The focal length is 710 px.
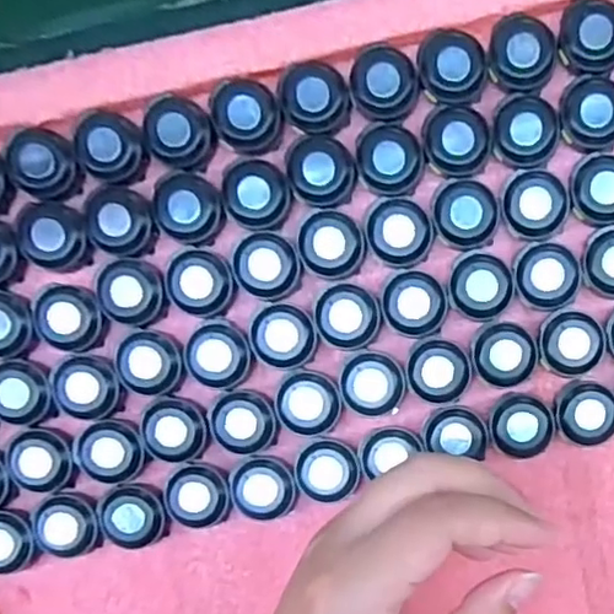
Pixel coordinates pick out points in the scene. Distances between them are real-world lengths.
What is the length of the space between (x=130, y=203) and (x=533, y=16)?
0.192 m

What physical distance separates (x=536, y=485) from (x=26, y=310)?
9.49 inches

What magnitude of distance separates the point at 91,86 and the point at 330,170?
0.351ft

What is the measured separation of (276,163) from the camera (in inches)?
13.55

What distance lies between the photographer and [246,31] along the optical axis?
346 mm

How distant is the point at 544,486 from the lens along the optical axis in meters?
0.309

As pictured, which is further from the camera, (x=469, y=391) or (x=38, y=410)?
(x=38, y=410)

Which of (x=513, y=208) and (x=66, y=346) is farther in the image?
(x=66, y=346)

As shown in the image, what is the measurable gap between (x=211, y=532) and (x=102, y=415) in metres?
0.072

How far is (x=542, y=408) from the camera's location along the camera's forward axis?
307 mm

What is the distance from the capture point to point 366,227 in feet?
1.077

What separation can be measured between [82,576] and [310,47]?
0.261 m

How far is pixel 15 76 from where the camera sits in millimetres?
367

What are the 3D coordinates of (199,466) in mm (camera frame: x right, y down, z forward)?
(-48, 75, 339)

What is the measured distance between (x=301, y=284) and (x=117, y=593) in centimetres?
17.1

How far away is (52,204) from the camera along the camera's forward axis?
36.3cm

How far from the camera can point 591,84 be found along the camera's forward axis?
1.049ft

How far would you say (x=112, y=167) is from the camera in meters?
0.353

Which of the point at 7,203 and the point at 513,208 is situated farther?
the point at 7,203

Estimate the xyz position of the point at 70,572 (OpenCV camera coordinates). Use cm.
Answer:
(-11.1, 12.8, 35.3)

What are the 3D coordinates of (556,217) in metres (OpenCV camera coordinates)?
(0.110, -0.039, 0.311)
